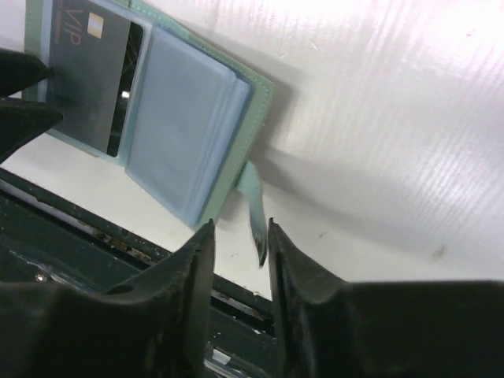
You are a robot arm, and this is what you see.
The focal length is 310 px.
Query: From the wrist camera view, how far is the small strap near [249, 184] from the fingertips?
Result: About 2.9 cm.
